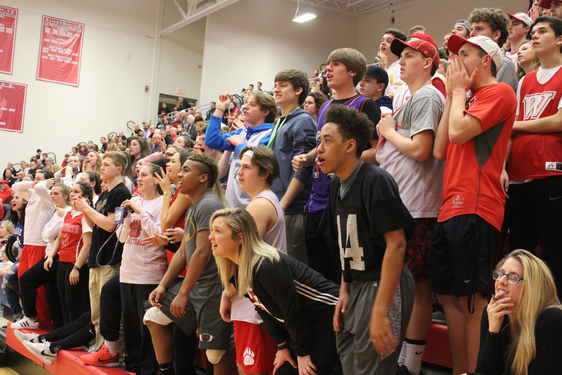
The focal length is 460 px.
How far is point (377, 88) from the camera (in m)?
3.25
